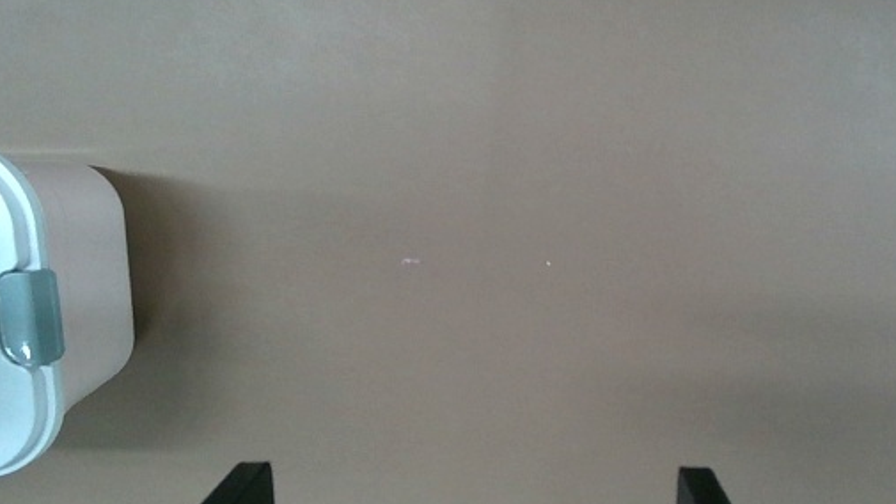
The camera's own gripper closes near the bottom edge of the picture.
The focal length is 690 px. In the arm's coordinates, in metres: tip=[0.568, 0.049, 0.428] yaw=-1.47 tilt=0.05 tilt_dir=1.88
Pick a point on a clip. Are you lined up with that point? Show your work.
Clip: at (27, 316)
Where the gripper would land: (533, 242)
Error right in the picture: about -0.325 m
Error up in the picture: about -0.024 m
Picture right, in the arm's axes = (cos(yaw), sin(yaw)) = (cos(-1.47), sin(-1.47)) = (0.101, -0.995)
Picture up, in the arm's axes = (-sin(yaw), cos(yaw)) = (0.995, 0.101)
Move = error right * picture right + error up * picture up = -0.325 * (0.101, -0.995) + (-0.024) * (0.995, 0.101) = (-0.057, 0.321) m
Target = tip + move = (0.568, 0.049) + (-0.057, 0.321) = (0.511, 0.370) m
Length of the move = sqrt((-0.057)^2 + 0.321^2) = 0.326 m
Lined up (within 0.02 m)? 0.326 >= 0.02, so no
